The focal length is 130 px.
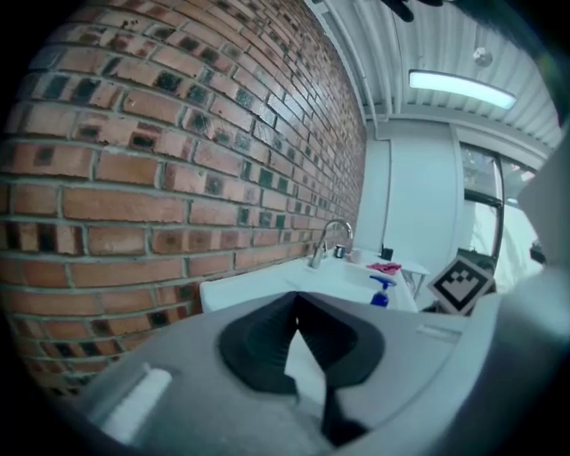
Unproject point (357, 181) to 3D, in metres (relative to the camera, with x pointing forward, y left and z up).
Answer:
(1.381, -0.744, 0.503)

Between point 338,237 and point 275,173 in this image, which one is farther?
point 338,237

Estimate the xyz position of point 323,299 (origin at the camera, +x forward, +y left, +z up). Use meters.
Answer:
(0.091, -0.024, -0.055)

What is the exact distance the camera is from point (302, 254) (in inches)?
25.19

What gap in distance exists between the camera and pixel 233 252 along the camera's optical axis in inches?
13.21

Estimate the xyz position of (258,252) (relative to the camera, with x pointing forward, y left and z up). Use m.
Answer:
(0.411, 0.103, -0.084)

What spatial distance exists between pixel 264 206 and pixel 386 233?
173.1 cm

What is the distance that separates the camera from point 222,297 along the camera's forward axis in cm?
28.0

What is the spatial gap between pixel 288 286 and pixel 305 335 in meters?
0.377

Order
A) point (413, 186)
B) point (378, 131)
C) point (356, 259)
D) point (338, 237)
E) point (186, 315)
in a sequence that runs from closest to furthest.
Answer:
point (186, 315) → point (356, 259) → point (338, 237) → point (413, 186) → point (378, 131)

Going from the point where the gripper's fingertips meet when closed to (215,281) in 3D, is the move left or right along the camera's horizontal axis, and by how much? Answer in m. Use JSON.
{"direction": "left", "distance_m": 0.199}

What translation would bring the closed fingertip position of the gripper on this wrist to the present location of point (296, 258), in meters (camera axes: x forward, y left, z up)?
(0.491, -0.014, -0.097)

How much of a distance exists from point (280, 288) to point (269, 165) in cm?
39.1

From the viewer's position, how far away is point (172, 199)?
20.0cm

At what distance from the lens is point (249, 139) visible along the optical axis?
0.996ft

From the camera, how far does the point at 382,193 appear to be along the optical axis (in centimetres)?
157.0

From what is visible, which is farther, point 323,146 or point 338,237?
point 338,237

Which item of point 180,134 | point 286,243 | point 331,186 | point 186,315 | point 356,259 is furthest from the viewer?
point 356,259

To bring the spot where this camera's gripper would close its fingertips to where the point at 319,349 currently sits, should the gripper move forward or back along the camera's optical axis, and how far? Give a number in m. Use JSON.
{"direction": "back", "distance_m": 0.039}

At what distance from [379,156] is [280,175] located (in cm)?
190.4

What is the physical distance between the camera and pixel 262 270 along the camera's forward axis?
1.410ft

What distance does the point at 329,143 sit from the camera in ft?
2.169

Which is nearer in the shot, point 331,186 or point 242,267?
point 242,267

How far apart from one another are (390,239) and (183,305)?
6.462 ft

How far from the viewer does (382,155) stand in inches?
60.89

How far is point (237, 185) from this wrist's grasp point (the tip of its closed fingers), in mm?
287

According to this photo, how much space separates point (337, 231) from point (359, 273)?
39.1 centimetres
